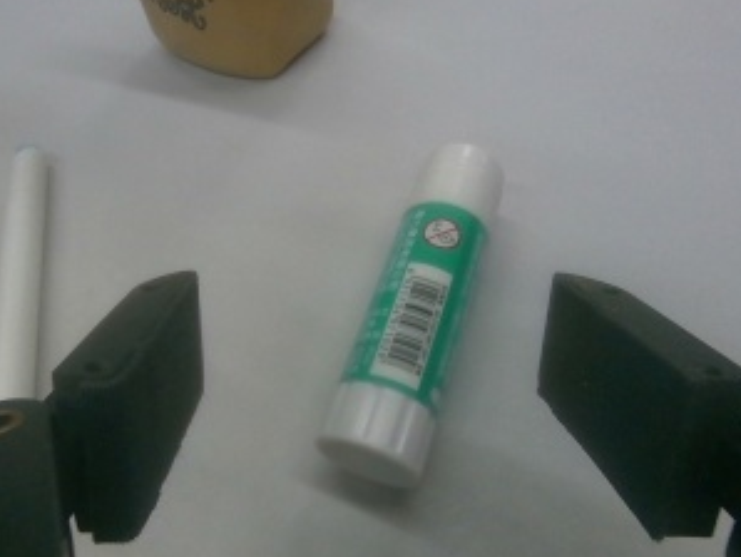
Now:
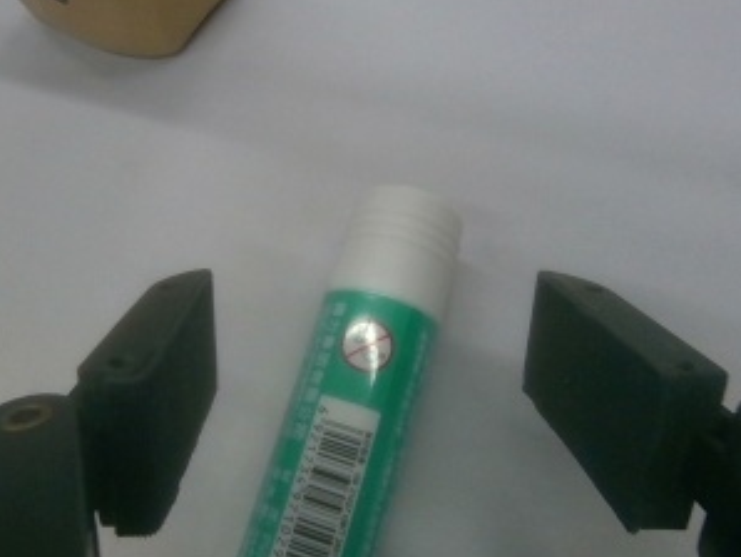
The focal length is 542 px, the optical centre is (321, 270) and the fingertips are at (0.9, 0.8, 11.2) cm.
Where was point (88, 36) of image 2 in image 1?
[210, 57]
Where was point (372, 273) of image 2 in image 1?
[442, 192]
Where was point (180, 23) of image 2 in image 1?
[283, 52]
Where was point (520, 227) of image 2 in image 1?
[546, 199]
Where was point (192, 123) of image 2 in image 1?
[286, 122]
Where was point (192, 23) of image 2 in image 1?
[289, 57]
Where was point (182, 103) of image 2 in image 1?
[277, 110]
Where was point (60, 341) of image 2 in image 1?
[176, 261]
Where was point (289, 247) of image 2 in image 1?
[364, 204]
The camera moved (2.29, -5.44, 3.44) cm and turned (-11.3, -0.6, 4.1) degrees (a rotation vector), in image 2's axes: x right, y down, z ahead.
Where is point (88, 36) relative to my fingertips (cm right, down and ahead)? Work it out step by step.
In image 1: (210, 57)
Lens distortion: small
Corrected for the turn = (210, 57) rotated by (11.3, 0.6, -4.1) degrees = (184, -68)
Disparity in y = -68 - 36 = -104 px
Pixels from centre = -68 - 270 = -338 px
Depth = (focal length * move down - pixels from centre * move ahead) / disparity = (542 * (-5.44) - (-338) * 3.44) / (-104) = (-2948.48 - (-1162.72)) / (-104) = -1785.76 / (-104) = 17.2 cm
Right of the camera = (x - centre x) * depth / focal length = (88 - 321) * 17.2 / 542 = -7.4 cm
Down from the camera = (y - centre y) * depth / focal length = (36 - 270) * 17.2 / 542 = -7.4 cm
Offset = (right, down, depth) - fingertips = (-7.4, -7.4, 17.2) - (0.9, 0.8, 11.2) = (-8.3, -8.2, 6.0) cm
Would closing now pinch that exact spot? no
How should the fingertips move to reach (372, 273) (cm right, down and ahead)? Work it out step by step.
In image 1: (442, 192)
Lens distortion: small
Corrected for the turn = (442, 192) rotated by (11.3, 0.6, -4.1) degrees = (444, 69)
Disparity in y = 69 - 273 = -204 px
Pixels from centre = 69 - 270 = -201 px
Depth = (focal length * move down - pixels from centre * move ahead) / disparity = (542 * (-5.44) - (-201) * 3.44) / (-204) = (-2948.48 - (-691.44)) / (-204) = -2257.04 / (-204) = 11.1 cm
Right of the camera = (x - centre x) * depth / focal length = (372 - 321) * 11.1 / 542 = 1.0 cm
Down from the camera = (y - centre y) * depth / focal length = (273 - 270) * 11.1 / 542 = 0.1 cm
Offset = (right, down, depth) - fingertips = (1.0, 0.1, 11.1) - (0.9, 0.8, 11.2) = (0.1, -0.7, -0.1) cm
Would closing now pinch that exact spot? yes
